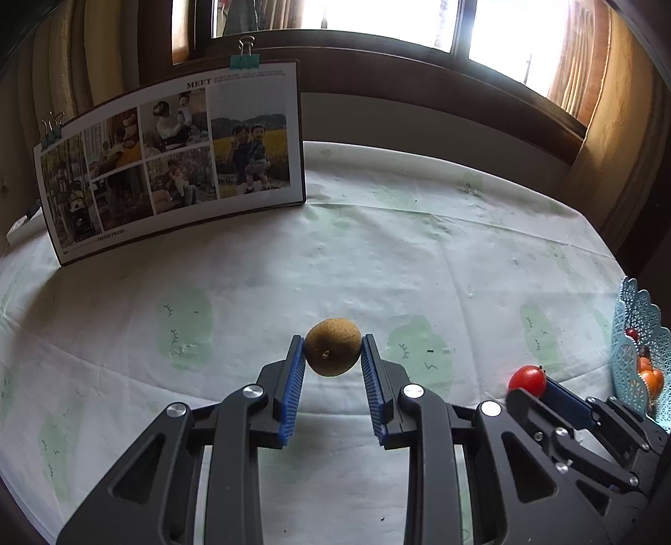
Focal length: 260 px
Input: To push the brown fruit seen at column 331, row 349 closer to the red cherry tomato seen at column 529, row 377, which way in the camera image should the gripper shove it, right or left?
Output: right
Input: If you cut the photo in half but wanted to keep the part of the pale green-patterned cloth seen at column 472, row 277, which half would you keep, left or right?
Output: right
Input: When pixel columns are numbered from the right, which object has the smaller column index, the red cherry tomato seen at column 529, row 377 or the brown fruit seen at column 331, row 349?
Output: the red cherry tomato
